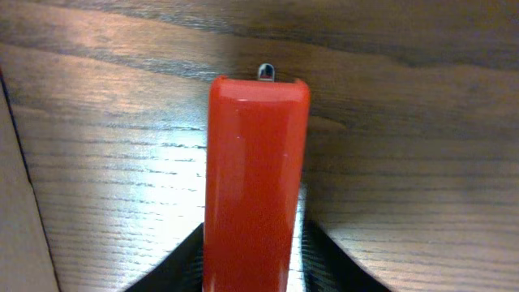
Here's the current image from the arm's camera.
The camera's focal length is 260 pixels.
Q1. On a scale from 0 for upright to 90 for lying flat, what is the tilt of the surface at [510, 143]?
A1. Around 90 degrees.

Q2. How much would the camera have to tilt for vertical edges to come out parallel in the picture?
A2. Around 71 degrees.

